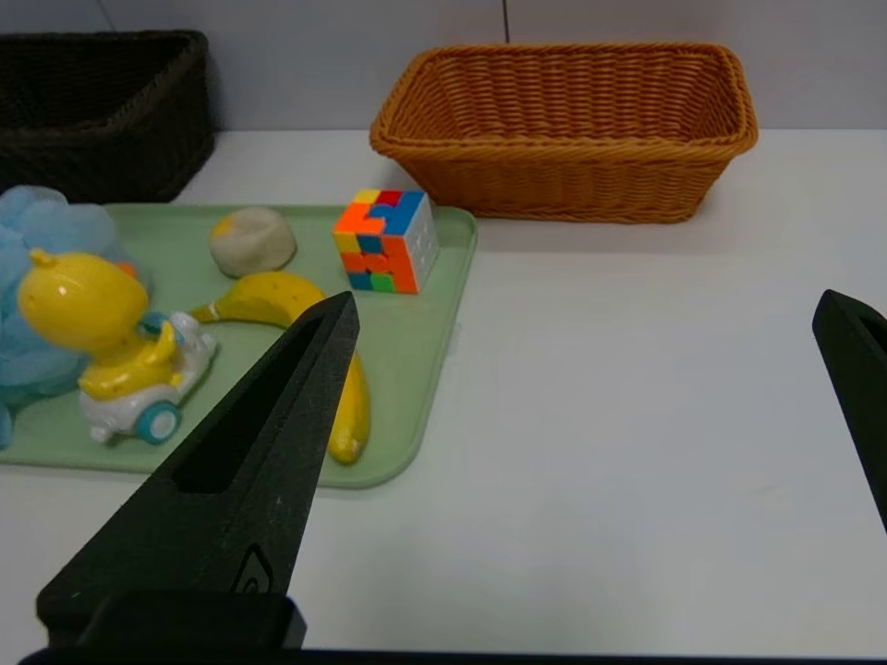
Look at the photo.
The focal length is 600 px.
nearer to lens (the brown basket located at 504,104 / the tray): the tray
the colour cube real width: 0.08m
